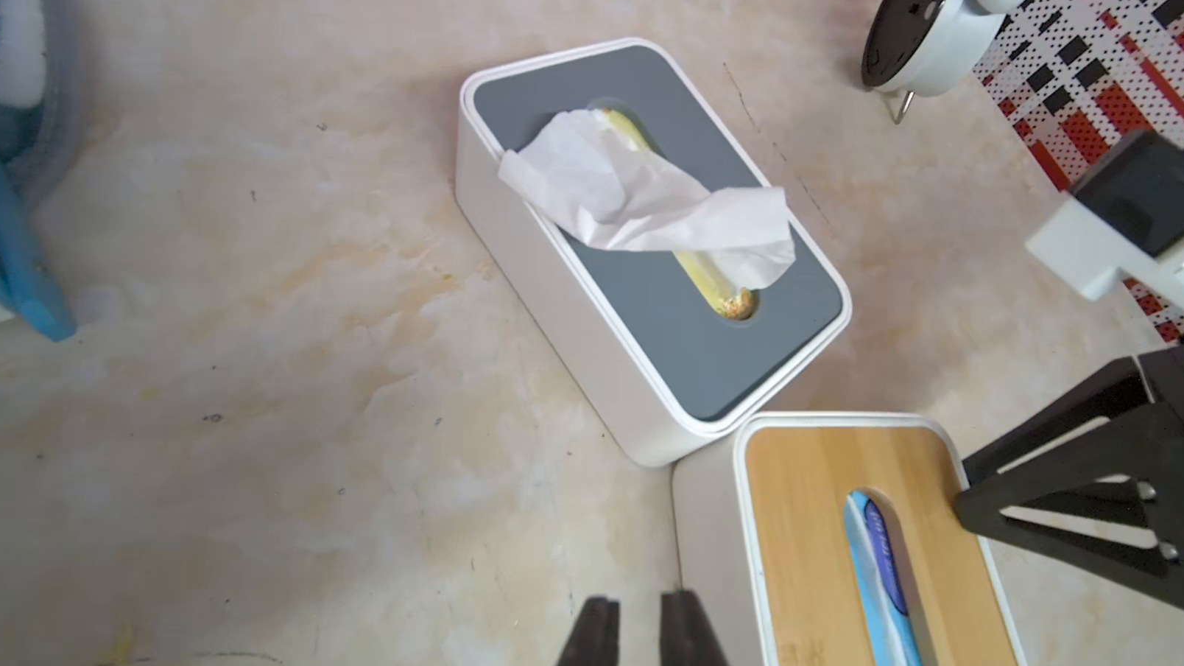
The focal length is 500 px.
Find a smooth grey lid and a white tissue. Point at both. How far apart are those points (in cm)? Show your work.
Smooth grey lid: at (713, 355), depth ≈ 20.5 cm
White tissue: at (606, 189), depth ≈ 20.0 cm
Difference in the image plane ≈ 7.7 cm
Depth difference = 20.5 - 20.0 = 0.5 cm
Total distance = sqrt(difference in the image plane^2 + depth difference^2) = sqrt(7.7^2 + 0.5^2) = 7.7 cm
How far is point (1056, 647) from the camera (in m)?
0.288
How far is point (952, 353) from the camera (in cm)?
35.6
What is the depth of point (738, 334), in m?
0.214
